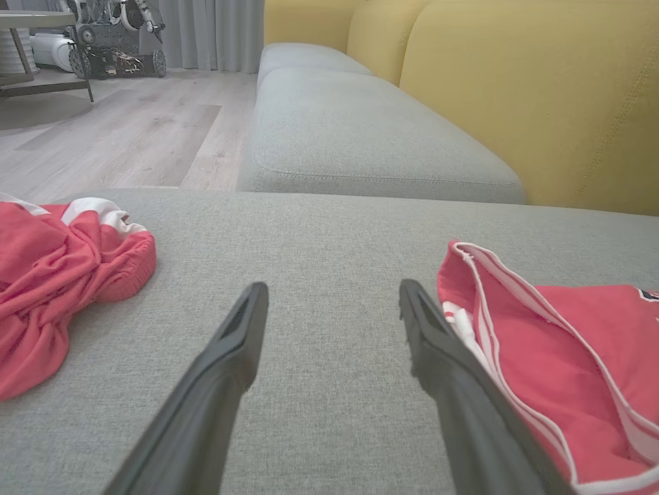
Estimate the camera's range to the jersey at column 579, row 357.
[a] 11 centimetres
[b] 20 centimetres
b
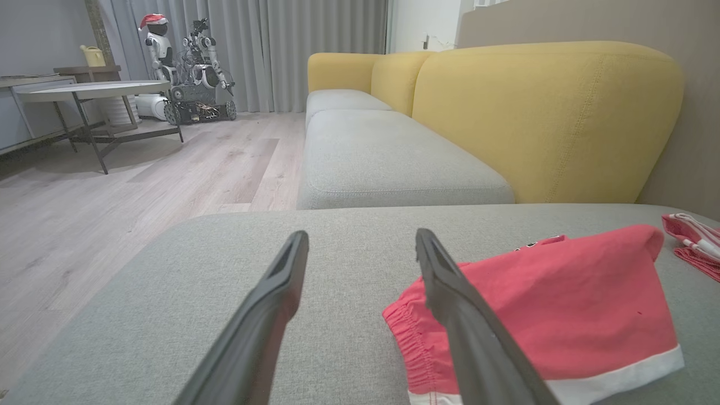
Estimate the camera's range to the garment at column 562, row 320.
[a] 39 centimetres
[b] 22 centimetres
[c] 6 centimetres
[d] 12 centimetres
b
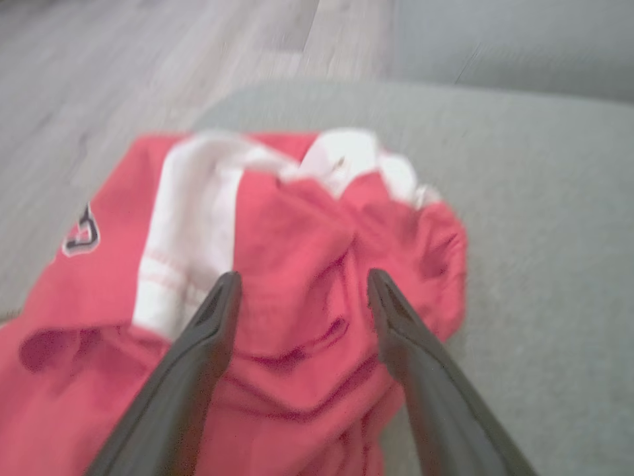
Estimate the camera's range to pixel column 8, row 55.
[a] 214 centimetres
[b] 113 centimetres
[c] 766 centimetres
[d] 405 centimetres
b
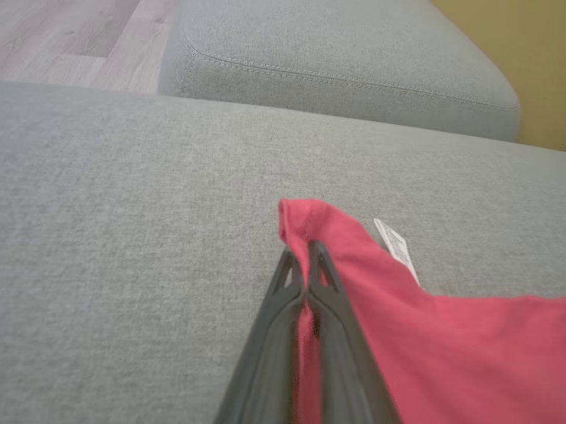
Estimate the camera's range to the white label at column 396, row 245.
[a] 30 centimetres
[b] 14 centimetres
b
